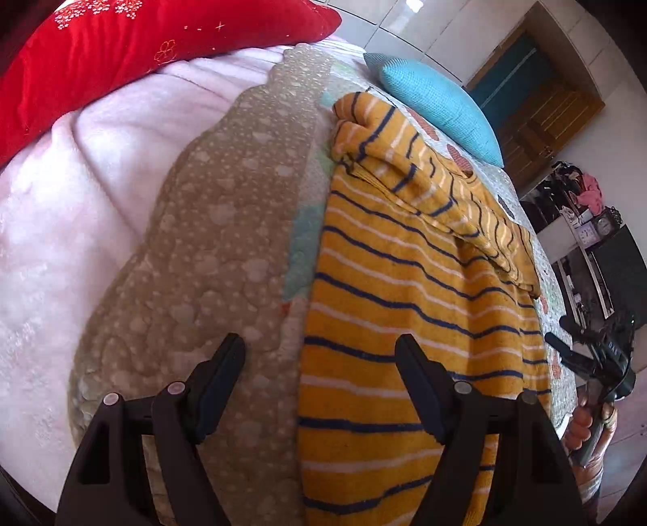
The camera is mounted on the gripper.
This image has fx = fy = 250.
How far does the spot at pixel (292, 391) lie from the point of view of this shot? Answer: 4.5 inches
Tell me the distance from the camera to the spot at pixel (495, 154). Answer: 20.0 inches
Which has more distance from the camera: the spot at pixel (131, 370) or the spot at pixel (394, 270)? Answer: the spot at pixel (394, 270)
Q: distance between the spot at pixel (394, 270) and the spot at pixel (384, 373)? Answer: 3.0 inches
How much distance separates the camera from the spot at pixel (263, 244)? Answer: 5.9 inches
Which is closer to the camera if you compare the spot at pixel (292, 244) and the spot at pixel (384, 373)? Answer: the spot at pixel (384, 373)
What distance separates the spot at pixel (495, 154) from the spot at pixel (263, 244)? Answer: 27.6 inches
how far is it the spot at pixel (292, 391) to the spot at pixel (292, 244) Answer: 3.5 inches
